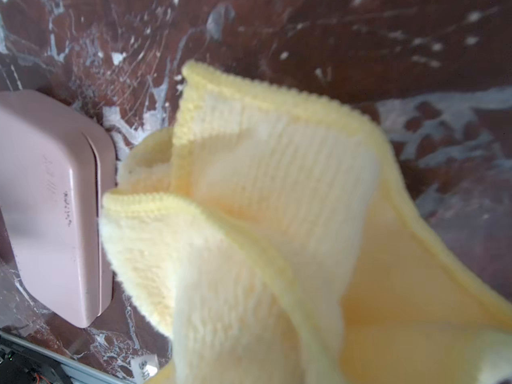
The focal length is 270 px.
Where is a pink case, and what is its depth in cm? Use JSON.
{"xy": [48, 149], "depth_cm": 12.9}
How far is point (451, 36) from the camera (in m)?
0.08
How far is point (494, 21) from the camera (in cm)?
7.2
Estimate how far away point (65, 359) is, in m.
0.38
